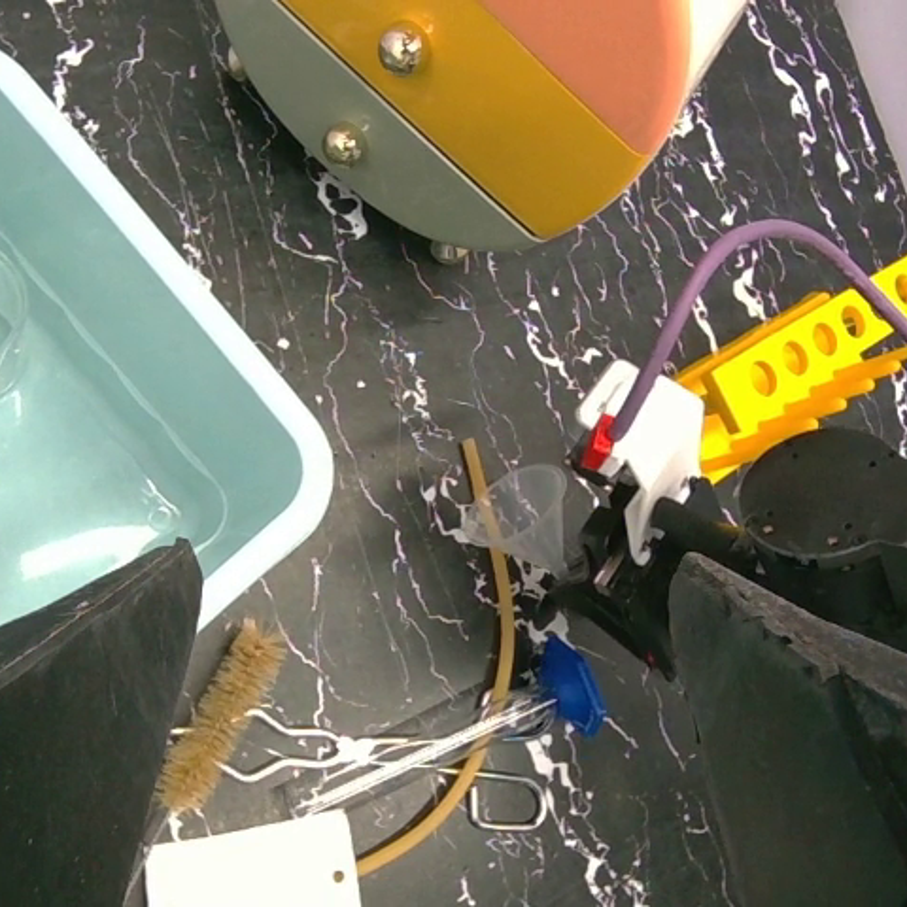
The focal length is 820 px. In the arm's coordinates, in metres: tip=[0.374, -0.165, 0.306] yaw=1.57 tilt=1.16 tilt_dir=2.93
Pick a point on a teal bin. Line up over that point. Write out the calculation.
Teal bin: at (278, 435)
Where the gripper would land: (185, 621)
Gap right in the image ≈ 0.008 m
Gap up in the image ≈ 0.062 m
Image right, in the arm's axes = (cos(yaw), sin(yaw)) = (cos(1.57), sin(1.57)) = (0.001, 1.000)
Image up, in the arm's axes = (-sin(yaw), cos(yaw)) = (-1.000, 0.001)
Move = gap right × image right + gap up × image up = 0.008 × (0.001, 1.000) + 0.062 × (-1.000, 0.001) = (-0.062, 0.008) m
New position = tip + move = (0.374, -0.165) + (-0.062, 0.008) = (0.312, -0.157) m
Distance to move = √((-0.062)² + 0.008²) = 0.063 m
Already lined up (within 0.02 m)? 0.063 ≥ 0.02, so no
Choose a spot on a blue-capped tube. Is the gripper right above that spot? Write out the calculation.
Blue-capped tube: at (575, 684)
Where the gripper would land: (185, 621)
Gap right in the image ≈ 0.196 m
Gap up in the image ≈ -0.031 m
Image right, in the arm's axes = (cos(yaw), sin(yaw)) = (cos(1.57), sin(1.57)) = (0.001, 1.000)
Image up, in the arm's axes = (-sin(yaw), cos(yaw)) = (-1.000, 0.001)
Move = gap right × image right + gap up × image up = 0.196 × (0.001, 1.000) + (-0.031) × (-1.000, 0.001) = (0.031, 0.196) m
New position = tip + move = (0.374, -0.165) + (0.031, 0.196) = (0.405, 0.031) m
Distance to move = √(0.031² + 0.196²) = 0.198 m
Lined up (within 0.02 m)? 0.198 ≥ 0.02, so no
